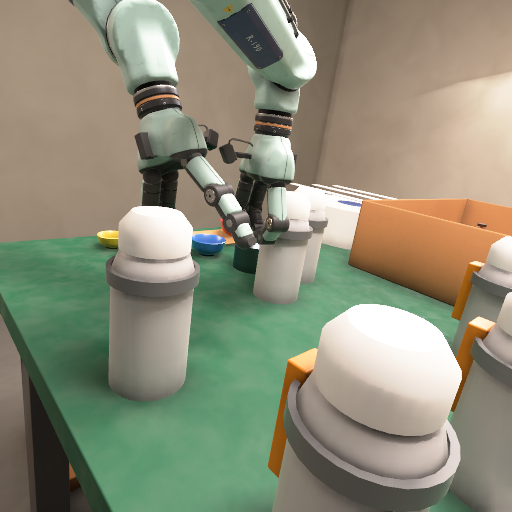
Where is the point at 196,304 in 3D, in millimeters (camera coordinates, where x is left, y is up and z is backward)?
(105, -86, -648)

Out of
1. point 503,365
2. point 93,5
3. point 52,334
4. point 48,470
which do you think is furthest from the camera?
point 48,470

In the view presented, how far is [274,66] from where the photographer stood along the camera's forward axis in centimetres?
48.3

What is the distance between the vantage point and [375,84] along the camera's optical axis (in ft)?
10.87

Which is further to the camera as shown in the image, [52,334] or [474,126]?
[474,126]

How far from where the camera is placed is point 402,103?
10.352 feet

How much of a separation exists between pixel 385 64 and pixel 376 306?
3.62 meters

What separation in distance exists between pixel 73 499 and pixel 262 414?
39.72 inches

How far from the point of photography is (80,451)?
13.23 inches

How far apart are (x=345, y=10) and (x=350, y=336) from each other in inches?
159.81

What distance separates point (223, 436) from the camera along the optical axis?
37.4 centimetres

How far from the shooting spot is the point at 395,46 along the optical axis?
3.15 metres

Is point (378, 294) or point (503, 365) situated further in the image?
point (378, 294)

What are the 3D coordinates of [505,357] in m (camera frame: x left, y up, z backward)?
(-0.209, -0.085, -0.307)

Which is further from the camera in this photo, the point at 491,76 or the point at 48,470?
the point at 491,76

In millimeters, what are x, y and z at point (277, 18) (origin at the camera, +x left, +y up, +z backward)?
(-25, 271, -418)

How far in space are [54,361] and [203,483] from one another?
9.76 inches

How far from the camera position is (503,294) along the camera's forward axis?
510mm

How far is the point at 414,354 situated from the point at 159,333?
274 millimetres

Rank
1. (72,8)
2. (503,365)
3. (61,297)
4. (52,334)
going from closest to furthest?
1. (503,365)
2. (52,334)
3. (61,297)
4. (72,8)

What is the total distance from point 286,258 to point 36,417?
0.71m

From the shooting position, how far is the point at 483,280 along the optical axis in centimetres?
53.1

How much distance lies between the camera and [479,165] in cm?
278.3
